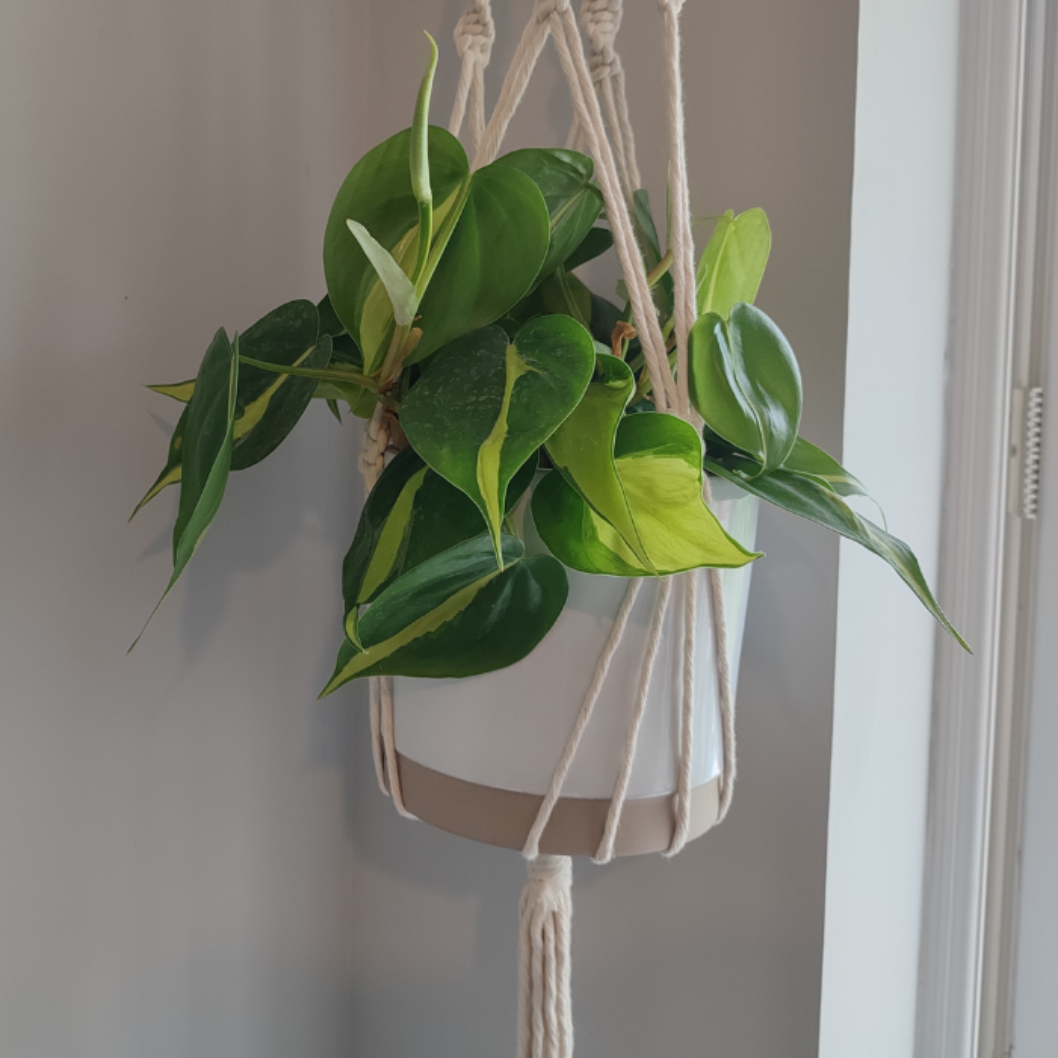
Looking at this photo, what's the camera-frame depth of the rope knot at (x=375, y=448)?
61.6 centimeters

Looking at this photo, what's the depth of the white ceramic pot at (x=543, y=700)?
59.3 centimeters

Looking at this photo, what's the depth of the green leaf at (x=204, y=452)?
55.2 centimeters

